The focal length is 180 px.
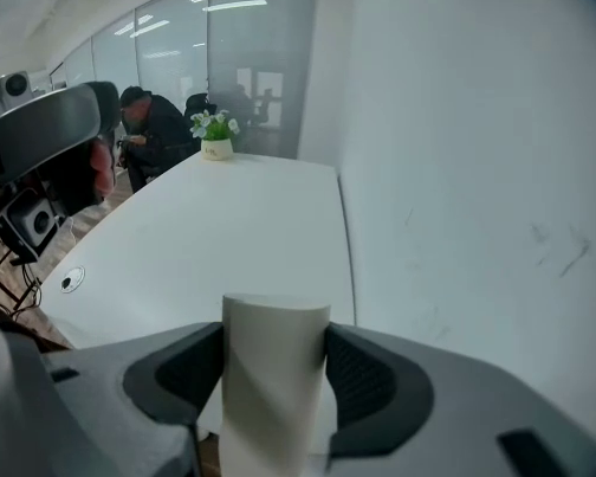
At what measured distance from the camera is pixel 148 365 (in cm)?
3.8

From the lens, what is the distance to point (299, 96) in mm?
1468

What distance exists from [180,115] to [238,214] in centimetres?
153.1

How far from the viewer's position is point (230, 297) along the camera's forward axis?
0.081 meters

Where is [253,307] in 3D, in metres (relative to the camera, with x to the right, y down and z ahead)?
(-0.020, 0.031, 0.076)

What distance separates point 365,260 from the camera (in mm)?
260

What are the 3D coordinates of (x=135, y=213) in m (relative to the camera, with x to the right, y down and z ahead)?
(-0.374, -0.059, 0.318)

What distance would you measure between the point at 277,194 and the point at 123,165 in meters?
1.771

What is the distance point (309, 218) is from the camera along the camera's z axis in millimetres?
382

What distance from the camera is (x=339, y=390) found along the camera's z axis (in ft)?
0.229

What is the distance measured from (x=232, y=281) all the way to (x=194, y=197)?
0.272 meters

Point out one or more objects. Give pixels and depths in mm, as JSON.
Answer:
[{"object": "small potted plant", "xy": [216, 131], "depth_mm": 548}, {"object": "long white table", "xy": [205, 232], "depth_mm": 307}]

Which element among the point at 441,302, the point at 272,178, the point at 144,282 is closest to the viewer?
the point at 441,302

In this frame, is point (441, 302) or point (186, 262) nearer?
point (441, 302)

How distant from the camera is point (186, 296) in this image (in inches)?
8.29

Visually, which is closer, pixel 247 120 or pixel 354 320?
pixel 354 320

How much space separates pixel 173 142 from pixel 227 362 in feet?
5.616

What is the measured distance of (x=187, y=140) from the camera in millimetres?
1266
